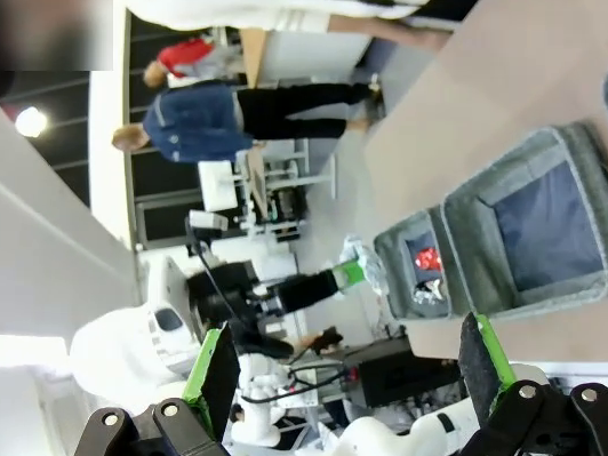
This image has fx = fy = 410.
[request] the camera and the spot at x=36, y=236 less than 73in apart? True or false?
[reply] false
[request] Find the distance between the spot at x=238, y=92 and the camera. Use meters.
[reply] 2.689m
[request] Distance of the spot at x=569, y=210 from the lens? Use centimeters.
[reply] 50.0cm
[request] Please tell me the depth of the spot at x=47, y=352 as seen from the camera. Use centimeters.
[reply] 253.0cm
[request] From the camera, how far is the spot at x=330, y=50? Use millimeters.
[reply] 2787mm
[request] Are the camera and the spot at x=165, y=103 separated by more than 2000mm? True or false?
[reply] true
